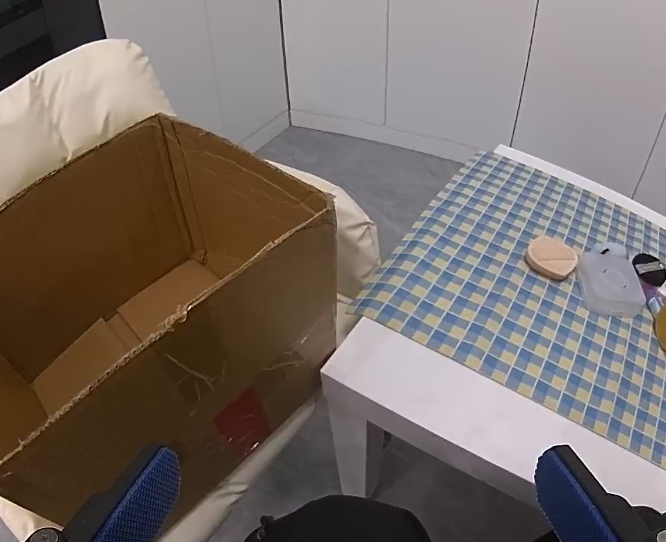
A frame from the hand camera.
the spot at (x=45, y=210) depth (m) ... 0.366
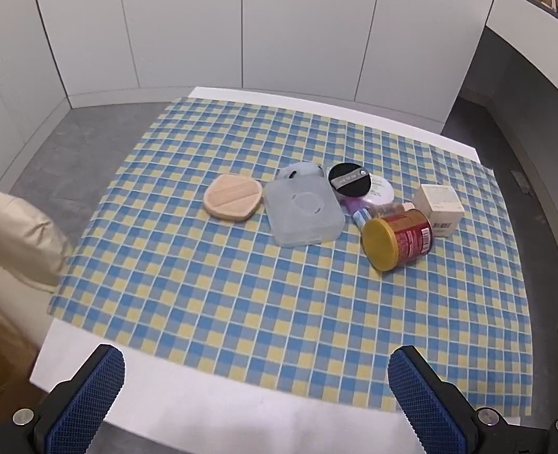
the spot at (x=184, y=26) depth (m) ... 1.010
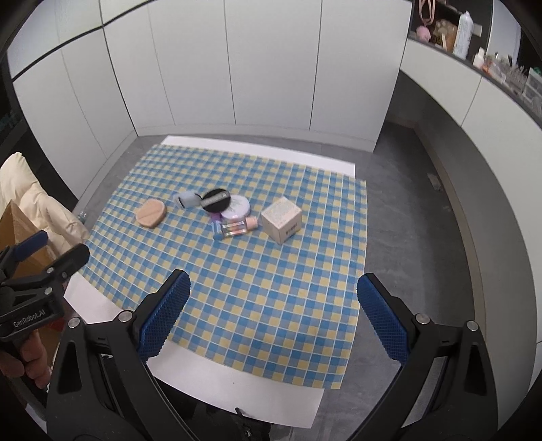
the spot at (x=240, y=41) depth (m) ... 0.791
